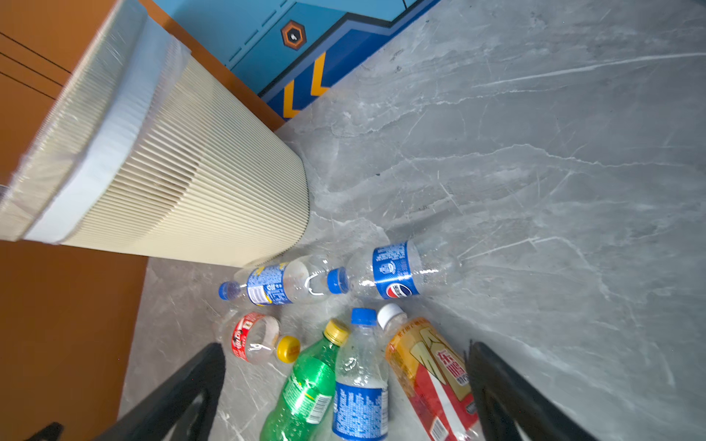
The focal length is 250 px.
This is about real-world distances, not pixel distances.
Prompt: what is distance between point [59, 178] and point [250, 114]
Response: As the crow flies, point [59, 178] to point [250, 114] is 23.5 cm.

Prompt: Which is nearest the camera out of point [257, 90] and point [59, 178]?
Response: Looking at point [257, 90] and point [59, 178], what sits nearer the lens is point [59, 178].

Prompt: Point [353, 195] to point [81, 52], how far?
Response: Going straight from point [353, 195] to point [81, 52] covers 50.0 cm.

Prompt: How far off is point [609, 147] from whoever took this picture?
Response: Point [609, 147] appears at a camera distance of 24.4 cm.

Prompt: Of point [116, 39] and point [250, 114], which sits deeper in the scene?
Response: Of the pair point [116, 39] and point [250, 114], the one farther out is point [250, 114].

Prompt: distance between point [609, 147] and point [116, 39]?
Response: Point [609, 147] and point [116, 39] are 47.2 cm apart.

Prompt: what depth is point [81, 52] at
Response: The photo places point [81, 52] at a depth of 40.9 cm.

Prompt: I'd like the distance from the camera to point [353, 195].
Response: Relative to the camera, point [353, 195] sits at a depth of 39.8 cm.

